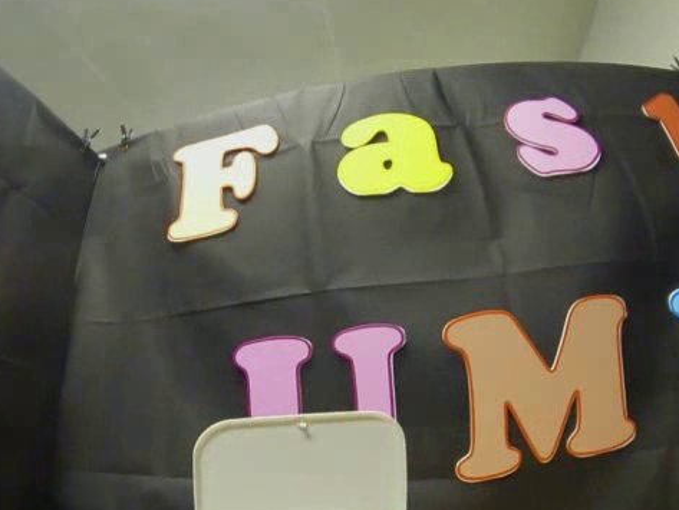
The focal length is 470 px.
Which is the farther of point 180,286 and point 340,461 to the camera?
point 180,286

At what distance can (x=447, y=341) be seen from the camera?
71.8cm

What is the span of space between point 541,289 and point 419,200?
0.285 metres

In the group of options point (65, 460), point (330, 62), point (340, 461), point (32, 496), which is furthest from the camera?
point (330, 62)

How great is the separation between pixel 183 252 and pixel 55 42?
163.8 cm

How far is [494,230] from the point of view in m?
0.796

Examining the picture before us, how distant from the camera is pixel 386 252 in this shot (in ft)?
2.666

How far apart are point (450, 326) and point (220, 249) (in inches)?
18.41

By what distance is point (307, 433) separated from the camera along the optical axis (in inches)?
13.36

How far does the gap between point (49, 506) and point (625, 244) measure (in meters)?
1.235

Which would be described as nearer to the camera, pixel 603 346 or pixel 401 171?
pixel 603 346

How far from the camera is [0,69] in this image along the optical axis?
68.1 centimetres

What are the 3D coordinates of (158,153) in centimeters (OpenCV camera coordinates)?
(-42.8, -30.5, 104.6)

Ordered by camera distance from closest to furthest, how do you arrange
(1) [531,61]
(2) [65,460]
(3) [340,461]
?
(3) [340,461] < (2) [65,460] < (1) [531,61]

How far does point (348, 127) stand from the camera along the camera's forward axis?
953mm

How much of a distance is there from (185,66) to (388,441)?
6.726ft

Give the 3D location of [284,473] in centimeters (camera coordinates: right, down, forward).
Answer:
(-3.9, 19.8, 32.4)

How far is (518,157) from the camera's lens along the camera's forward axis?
841 mm

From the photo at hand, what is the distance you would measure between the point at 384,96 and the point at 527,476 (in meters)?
0.886

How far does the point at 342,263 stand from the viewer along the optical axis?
81.8 centimetres

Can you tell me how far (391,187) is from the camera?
86.7cm

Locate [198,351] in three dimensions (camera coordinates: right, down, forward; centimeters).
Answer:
(-26.0, 20.0, 79.2)
